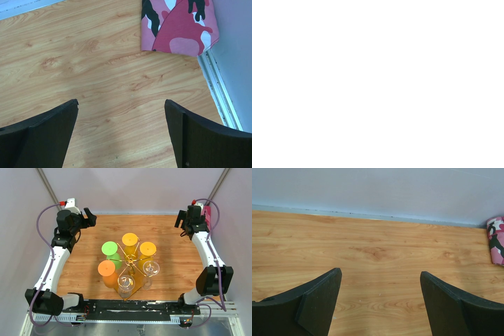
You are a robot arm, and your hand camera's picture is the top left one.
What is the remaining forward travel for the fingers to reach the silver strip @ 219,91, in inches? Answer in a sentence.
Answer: Ignoring sideways offset, the silver strip @ 219,91 is ahead of the fingertips along the tool axis by 5.8 in.
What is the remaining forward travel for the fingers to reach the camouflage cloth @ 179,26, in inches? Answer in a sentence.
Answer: Ignoring sideways offset, the camouflage cloth @ 179,26 is ahead of the fingertips along the tool axis by 9.0 in.
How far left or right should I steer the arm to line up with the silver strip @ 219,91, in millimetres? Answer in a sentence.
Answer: The left-right offset of the silver strip @ 219,91 with respect to the end effector is 240 mm to the right.
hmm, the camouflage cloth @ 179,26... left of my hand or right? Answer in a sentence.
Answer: The lateral correction needed for the camouflage cloth @ 179,26 is to the right.
